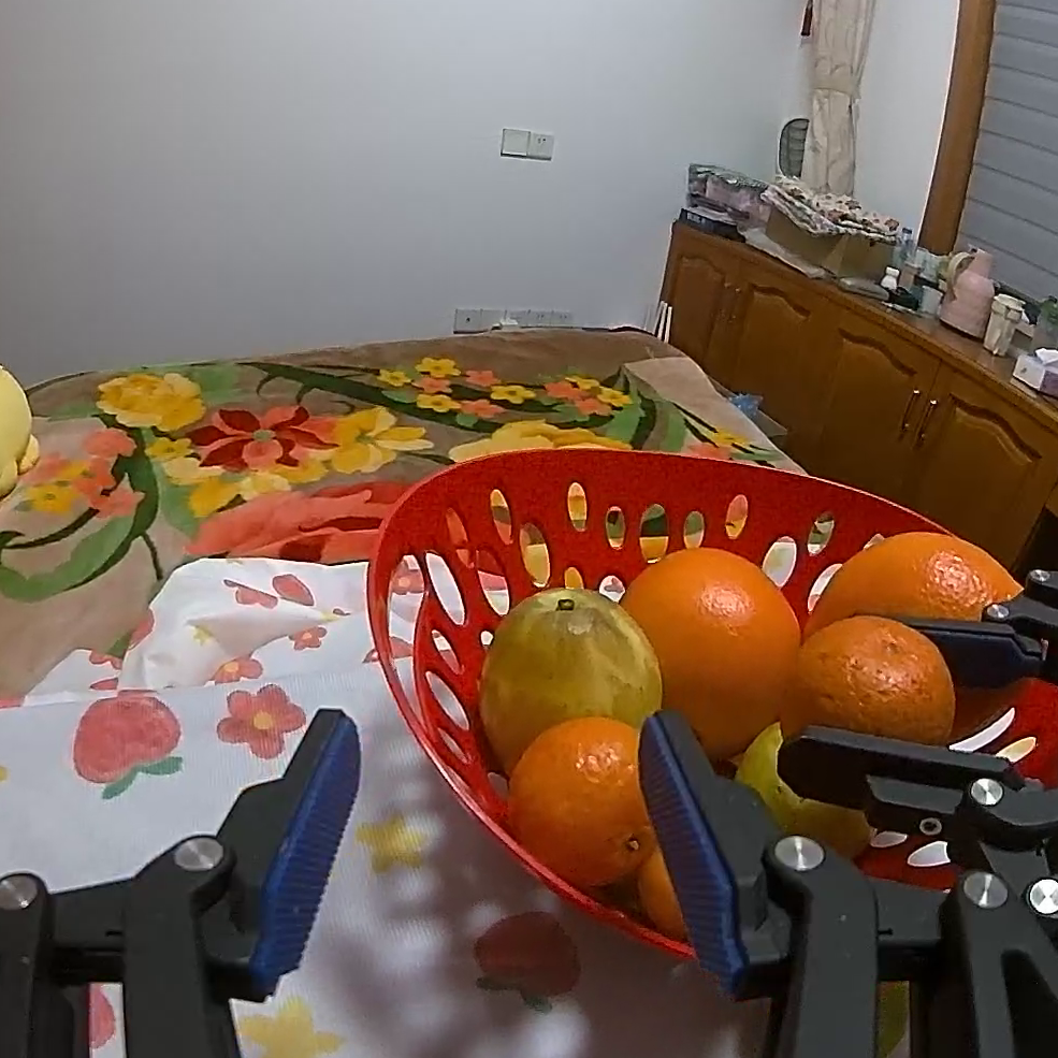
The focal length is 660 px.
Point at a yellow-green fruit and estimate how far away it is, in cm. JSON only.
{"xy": [565, 657], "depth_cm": 18.6}
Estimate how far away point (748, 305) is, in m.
1.812
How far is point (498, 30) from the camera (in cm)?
146.7
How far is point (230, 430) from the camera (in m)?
0.978
